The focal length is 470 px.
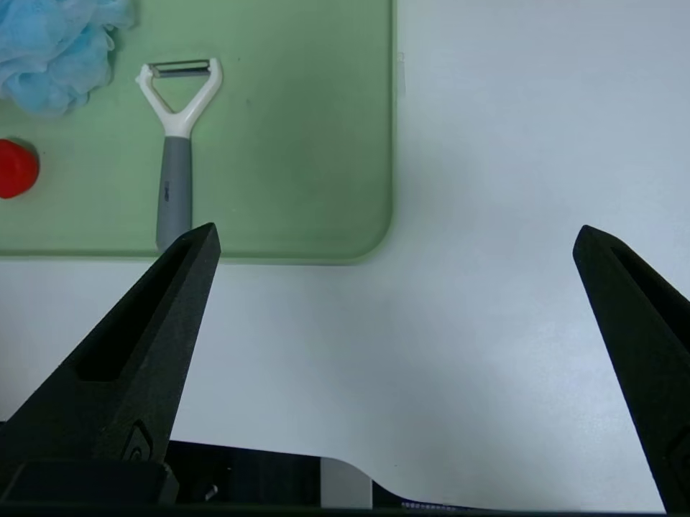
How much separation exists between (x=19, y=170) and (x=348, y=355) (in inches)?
11.48

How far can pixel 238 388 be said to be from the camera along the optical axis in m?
0.350

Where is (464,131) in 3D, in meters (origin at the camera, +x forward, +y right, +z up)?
(0.301, 0.078, 0.083)

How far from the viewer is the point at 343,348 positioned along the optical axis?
329 mm

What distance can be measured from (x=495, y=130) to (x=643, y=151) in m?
0.088

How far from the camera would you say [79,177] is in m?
0.375

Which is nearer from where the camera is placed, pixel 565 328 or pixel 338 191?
pixel 565 328

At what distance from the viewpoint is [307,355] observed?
33.5 cm

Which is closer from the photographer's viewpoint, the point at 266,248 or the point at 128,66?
the point at 266,248

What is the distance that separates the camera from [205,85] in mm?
335

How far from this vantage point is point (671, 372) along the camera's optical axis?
78 mm

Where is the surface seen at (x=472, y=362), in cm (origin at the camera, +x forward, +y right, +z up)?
(30.7, 8.5, -6.9)

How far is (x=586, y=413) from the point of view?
29.1cm

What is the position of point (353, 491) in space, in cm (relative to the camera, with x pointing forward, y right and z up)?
(34.8, 0.6, -17.5)

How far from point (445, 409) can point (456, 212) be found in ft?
0.437

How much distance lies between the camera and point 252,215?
339mm

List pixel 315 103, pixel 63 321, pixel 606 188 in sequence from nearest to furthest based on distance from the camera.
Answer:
pixel 606 188 → pixel 315 103 → pixel 63 321

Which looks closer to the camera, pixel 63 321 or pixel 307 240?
pixel 307 240

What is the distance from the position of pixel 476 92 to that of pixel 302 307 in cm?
18.7

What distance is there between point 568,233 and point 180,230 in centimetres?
26.2

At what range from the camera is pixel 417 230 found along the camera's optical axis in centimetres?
31.2

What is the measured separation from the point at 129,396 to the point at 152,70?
1.125 ft

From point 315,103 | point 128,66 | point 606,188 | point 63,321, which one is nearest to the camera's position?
point 606,188
